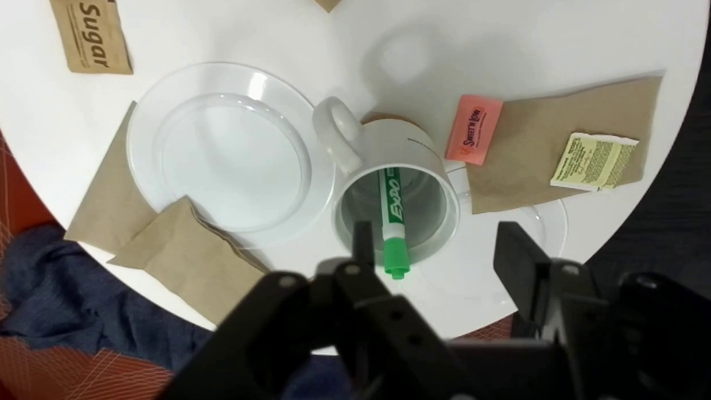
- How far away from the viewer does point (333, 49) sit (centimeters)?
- Roughly 33.8 cm.
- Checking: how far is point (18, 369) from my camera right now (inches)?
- Maybe 36.0 in.
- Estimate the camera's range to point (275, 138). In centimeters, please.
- 36.9 cm.
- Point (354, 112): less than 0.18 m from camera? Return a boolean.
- False
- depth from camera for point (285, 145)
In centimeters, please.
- Close to 37.3 cm.
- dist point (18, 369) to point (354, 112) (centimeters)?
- It's about 101.2 cm.
